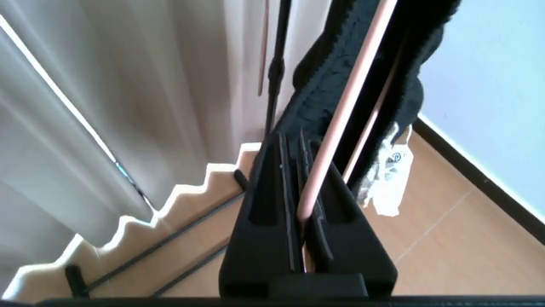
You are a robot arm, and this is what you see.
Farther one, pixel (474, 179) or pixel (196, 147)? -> Pixel (474, 179).
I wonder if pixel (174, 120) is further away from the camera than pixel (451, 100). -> No.
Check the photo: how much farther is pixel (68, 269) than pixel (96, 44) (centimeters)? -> 46.5 cm.
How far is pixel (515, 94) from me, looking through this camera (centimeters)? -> 111.5 cm.
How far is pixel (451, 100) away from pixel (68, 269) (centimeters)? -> 185.3 cm.
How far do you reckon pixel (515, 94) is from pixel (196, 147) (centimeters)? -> 131.1 cm.
